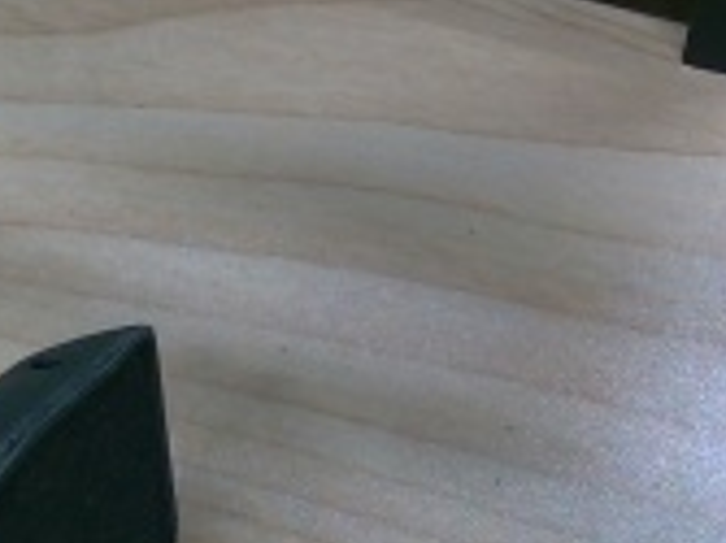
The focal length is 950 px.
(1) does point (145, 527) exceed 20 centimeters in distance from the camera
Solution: No
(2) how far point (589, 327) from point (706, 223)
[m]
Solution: Approx. 0.026 meters
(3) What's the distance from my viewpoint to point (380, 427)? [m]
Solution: Approx. 0.133 meters
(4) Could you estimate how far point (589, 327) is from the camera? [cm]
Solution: Approx. 13.5 centimeters
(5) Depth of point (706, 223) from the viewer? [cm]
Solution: Approx. 14.1 centimeters
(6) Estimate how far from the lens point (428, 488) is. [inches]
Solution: Approx. 5.0 inches
